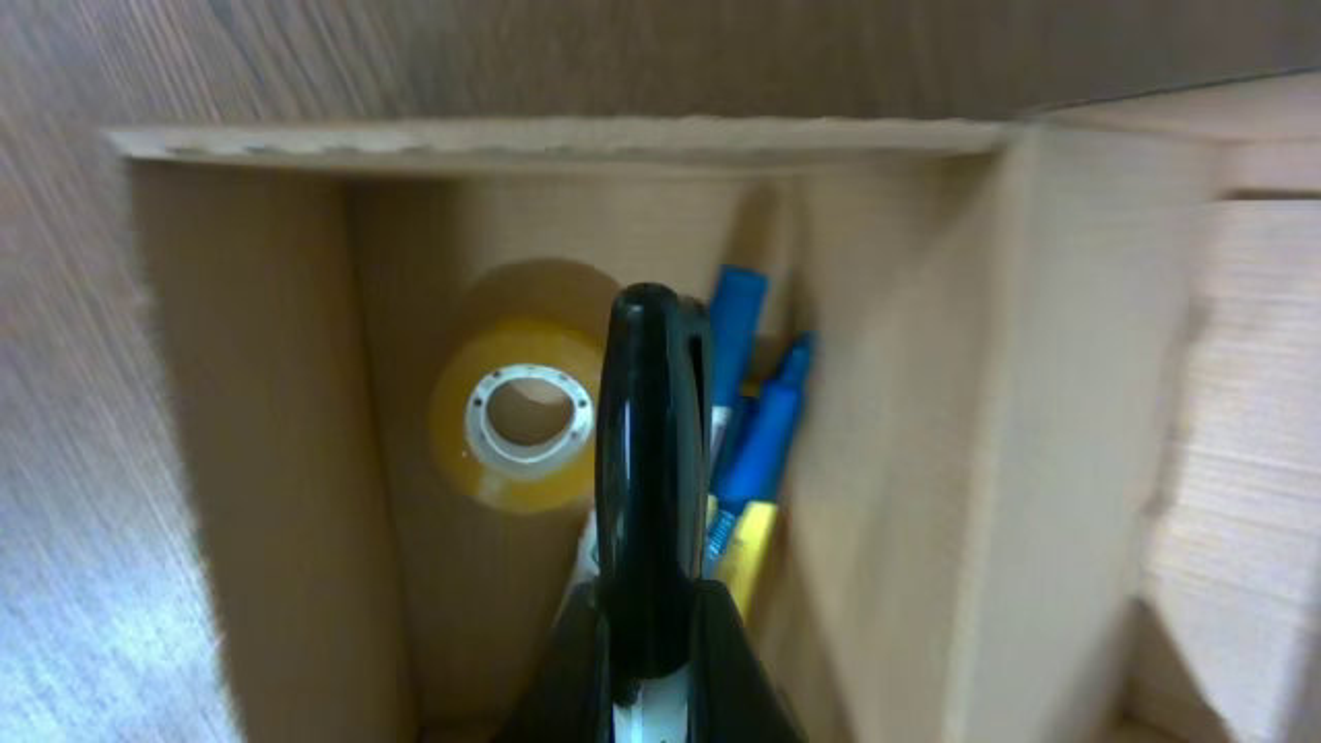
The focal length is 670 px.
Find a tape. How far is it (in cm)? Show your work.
Pixel: (529, 362)
Endpoints: (507, 510), (520, 320)
Apparent span = √((520 − 507)² + (510 − 320)²) = 190 px
True span ≈ 5.7 cm
Distance = focal length × true span ÷ apparent span = 670 × 5.7 ÷ 190 = 20.1 cm
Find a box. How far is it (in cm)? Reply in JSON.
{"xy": [979, 248], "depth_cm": 12.0}
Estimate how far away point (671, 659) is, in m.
0.082
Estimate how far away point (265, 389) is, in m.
0.132
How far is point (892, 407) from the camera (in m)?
0.154
